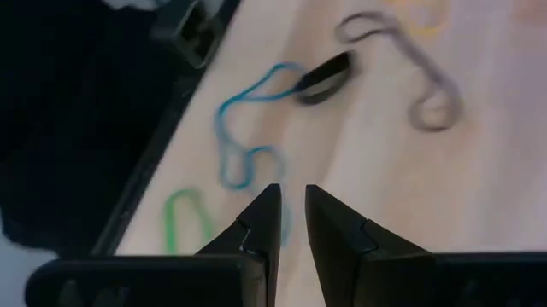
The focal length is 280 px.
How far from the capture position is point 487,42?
0.218 m

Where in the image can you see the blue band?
(221, 123)

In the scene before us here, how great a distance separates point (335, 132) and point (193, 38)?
0.142m

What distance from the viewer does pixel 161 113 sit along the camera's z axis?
26.0 cm

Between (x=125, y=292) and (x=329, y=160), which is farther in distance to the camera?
(x=329, y=160)

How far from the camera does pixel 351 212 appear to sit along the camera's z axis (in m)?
0.081

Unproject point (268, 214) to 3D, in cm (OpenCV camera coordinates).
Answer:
(-0.1, 1.8, 7.8)

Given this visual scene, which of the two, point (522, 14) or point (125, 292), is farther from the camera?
point (522, 14)

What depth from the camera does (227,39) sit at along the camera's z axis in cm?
27.1

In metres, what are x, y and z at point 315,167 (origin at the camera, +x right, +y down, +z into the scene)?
(0.033, 0.012, 0.215)

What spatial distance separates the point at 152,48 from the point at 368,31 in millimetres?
213

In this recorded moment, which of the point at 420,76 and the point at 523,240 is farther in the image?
the point at 420,76

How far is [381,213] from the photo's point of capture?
0.639 feet

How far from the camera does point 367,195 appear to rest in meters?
0.200

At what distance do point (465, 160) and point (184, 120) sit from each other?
226 millimetres

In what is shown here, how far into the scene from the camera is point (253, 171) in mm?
224

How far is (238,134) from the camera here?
0.236 m

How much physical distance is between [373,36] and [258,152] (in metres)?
0.142
